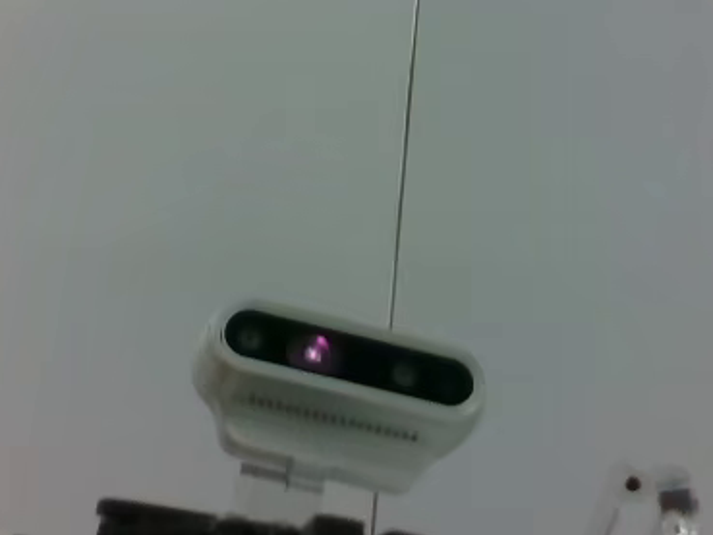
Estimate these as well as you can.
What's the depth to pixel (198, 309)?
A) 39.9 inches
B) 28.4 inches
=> B
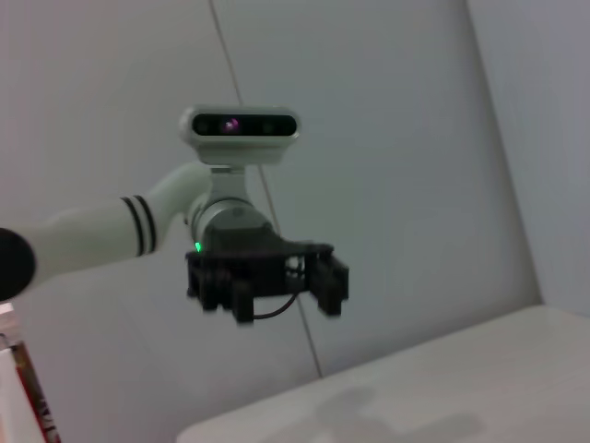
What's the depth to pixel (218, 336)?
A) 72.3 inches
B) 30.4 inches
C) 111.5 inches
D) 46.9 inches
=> B
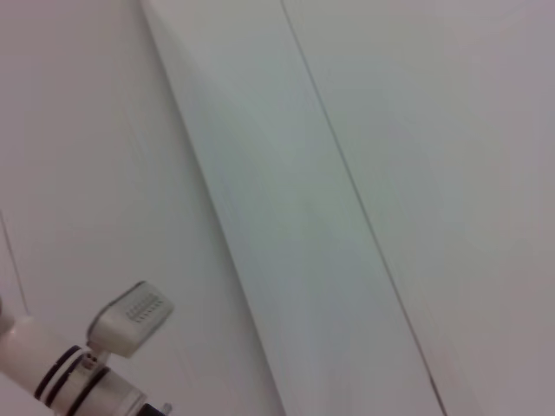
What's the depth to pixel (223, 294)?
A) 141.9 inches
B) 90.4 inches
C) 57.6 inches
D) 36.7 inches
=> D
